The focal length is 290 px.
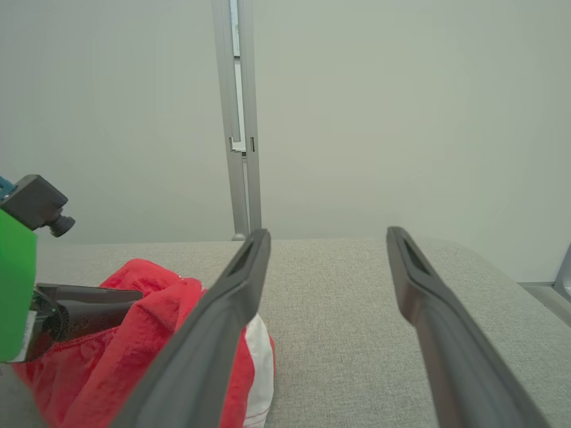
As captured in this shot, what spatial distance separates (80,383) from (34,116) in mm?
736

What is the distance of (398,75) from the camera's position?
0.661m

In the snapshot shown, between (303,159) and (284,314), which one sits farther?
(303,159)

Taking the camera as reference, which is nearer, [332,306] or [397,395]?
[397,395]

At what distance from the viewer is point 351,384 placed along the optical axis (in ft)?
0.835

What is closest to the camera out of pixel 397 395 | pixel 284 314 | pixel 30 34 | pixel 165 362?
pixel 165 362

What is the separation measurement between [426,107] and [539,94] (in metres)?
0.281

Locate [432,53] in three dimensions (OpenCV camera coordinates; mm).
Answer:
(337, -371, 636)

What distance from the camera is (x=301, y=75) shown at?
26.71 inches

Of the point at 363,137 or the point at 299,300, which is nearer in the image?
the point at 299,300

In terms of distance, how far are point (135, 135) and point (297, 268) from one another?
1.811 feet

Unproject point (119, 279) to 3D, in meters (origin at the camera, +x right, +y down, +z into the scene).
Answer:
(-0.187, 0.074, 0.351)

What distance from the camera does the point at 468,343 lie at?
0.197ft

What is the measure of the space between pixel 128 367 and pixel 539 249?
40.72 inches

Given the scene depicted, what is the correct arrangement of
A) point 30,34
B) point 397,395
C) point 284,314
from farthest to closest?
point 30,34
point 284,314
point 397,395

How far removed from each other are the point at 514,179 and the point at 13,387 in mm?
995

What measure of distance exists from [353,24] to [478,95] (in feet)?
1.129

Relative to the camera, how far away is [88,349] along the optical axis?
0.247 metres

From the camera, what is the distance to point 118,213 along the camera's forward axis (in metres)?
0.811

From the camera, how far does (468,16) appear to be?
60.1 centimetres

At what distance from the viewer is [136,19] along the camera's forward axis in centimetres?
63.9

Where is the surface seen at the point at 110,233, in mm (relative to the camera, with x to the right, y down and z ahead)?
(-466, 54, 833)

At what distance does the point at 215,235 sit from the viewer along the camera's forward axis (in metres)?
0.837
